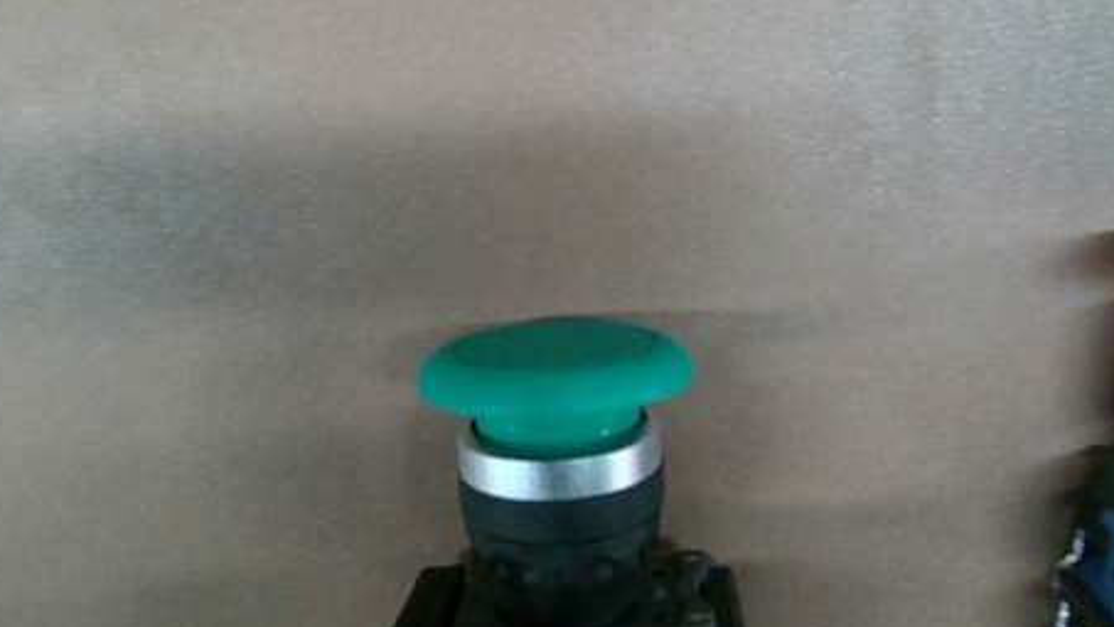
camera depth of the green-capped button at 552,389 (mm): 126
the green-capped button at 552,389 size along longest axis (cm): 4
